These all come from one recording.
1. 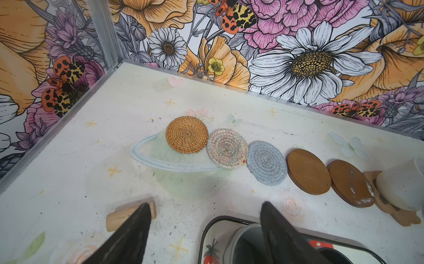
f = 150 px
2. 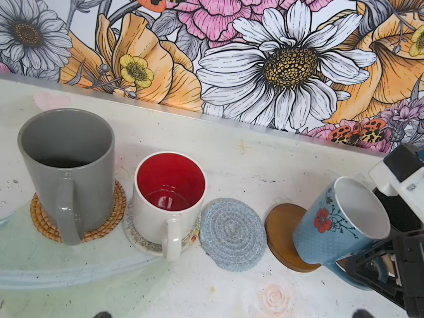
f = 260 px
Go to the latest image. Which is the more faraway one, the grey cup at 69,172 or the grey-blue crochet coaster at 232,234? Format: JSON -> {"value": "grey-blue crochet coaster"}
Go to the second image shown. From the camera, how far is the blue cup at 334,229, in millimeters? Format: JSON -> {"value_mm": 296}
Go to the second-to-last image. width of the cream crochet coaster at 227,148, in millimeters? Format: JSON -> {"value_mm": 104}
